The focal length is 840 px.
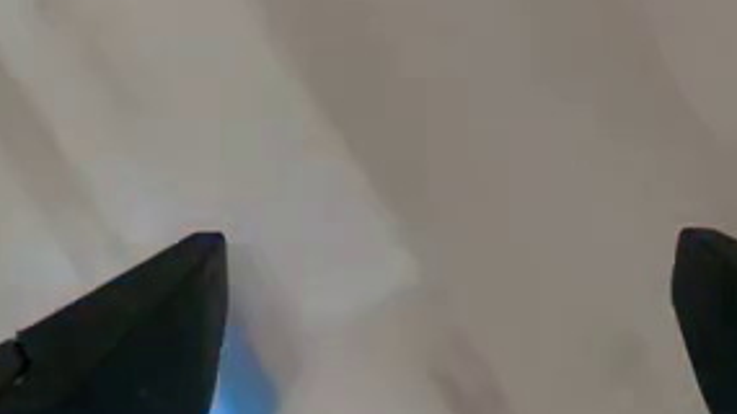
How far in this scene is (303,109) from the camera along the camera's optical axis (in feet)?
0.854

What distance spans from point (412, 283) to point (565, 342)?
5.0 centimetres

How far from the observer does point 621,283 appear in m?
0.248

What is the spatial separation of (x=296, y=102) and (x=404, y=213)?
0.158 feet

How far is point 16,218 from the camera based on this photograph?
31.4 centimetres

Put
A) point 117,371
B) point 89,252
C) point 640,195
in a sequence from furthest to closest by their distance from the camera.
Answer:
1. point 89,252
2. point 640,195
3. point 117,371

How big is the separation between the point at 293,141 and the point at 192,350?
0.174 meters

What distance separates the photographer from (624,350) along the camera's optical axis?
0.838 ft

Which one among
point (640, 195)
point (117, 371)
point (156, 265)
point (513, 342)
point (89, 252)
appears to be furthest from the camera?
point (89, 252)

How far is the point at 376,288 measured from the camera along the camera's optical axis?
275 millimetres

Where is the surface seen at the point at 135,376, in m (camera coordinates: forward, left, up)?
(0.079, 0.021, -0.015)

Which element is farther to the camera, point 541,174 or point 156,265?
point 541,174

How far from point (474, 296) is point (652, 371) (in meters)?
0.057

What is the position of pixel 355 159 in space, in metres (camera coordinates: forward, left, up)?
(0.261, 0.004, 0.015)

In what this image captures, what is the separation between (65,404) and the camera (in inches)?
2.62

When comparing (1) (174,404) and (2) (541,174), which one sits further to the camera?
(2) (541,174)

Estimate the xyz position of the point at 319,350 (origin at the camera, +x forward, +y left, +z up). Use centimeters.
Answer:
(29.1, 1.6, -4.8)

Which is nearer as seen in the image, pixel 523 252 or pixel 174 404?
pixel 174 404

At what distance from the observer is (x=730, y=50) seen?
215 millimetres

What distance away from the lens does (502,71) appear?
0.236 m

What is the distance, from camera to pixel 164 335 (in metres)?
0.085

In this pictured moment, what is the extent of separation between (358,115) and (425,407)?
101 mm

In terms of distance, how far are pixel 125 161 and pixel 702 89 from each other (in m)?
0.186
